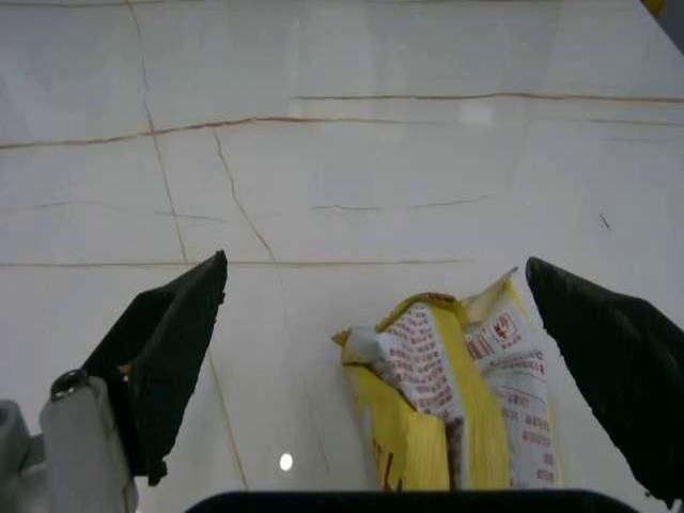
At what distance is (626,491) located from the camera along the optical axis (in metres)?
0.124

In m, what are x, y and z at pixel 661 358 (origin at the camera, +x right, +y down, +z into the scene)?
(0.068, 0.016, 0.072)

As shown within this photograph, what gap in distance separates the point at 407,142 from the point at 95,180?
0.734 feet

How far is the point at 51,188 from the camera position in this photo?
0.237 m

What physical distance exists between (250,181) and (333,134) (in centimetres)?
7.1

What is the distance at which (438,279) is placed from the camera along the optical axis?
7.16 inches

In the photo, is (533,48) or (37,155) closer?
(37,155)

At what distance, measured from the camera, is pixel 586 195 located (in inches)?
8.47

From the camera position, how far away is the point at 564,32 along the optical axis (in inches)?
14.09

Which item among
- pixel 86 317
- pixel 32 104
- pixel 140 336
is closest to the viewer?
pixel 140 336

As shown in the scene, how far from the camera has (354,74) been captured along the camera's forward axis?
31.9 centimetres

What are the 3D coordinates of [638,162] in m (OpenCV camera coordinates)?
(0.202, -0.048, 0.232)

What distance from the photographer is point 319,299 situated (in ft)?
0.581

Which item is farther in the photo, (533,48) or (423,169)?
(533,48)

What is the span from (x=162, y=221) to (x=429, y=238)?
0.534 ft

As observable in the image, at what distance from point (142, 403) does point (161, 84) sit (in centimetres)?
31.4

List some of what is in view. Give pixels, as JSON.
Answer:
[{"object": "yellow-and-white wrapper", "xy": [453, 397]}]

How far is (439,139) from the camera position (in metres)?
0.255
